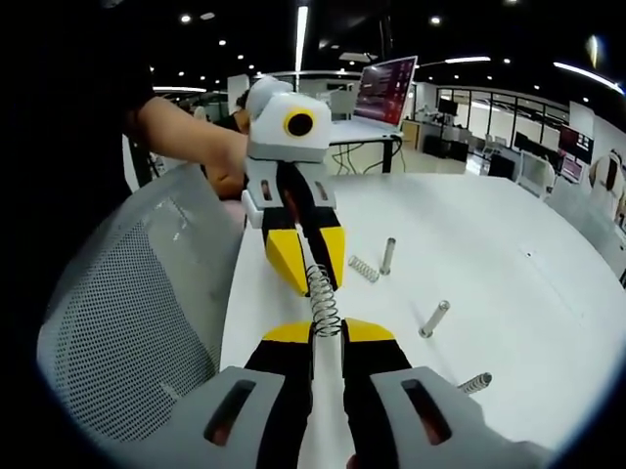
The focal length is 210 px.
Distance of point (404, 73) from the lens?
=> 41.7 cm.
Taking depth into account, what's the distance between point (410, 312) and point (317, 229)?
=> 17.1 cm.
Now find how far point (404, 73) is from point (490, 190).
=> 56.5 cm.
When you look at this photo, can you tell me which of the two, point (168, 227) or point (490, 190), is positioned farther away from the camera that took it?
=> Point (490, 190).
